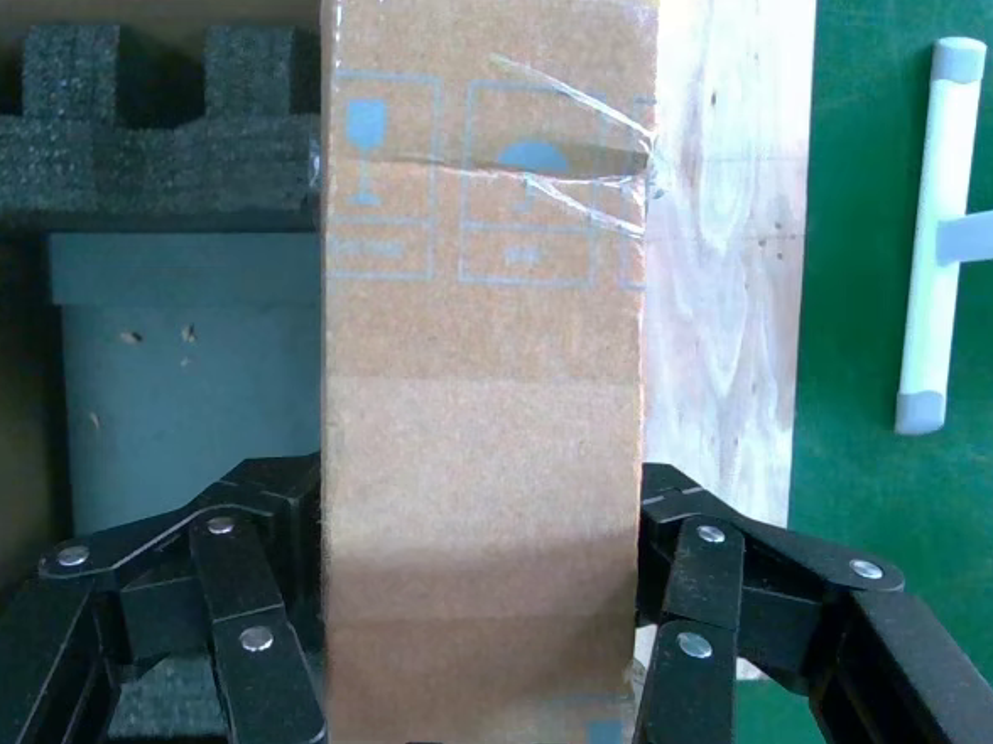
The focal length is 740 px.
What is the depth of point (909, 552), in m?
1.08
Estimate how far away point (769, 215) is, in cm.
89.5
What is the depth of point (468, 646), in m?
0.12
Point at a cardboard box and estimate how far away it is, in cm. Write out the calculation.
Location: (490, 90)
Endpoints: (327, 376), (639, 378)
Apparent size = sqrt((639 - 327)**2 + (378 - 376)**2) = 312 px
Real size ~ 5.1 cm
Distance from the camera = focal length * real size / apparent size = 740 * 5.1 / 312 = 12.1 cm
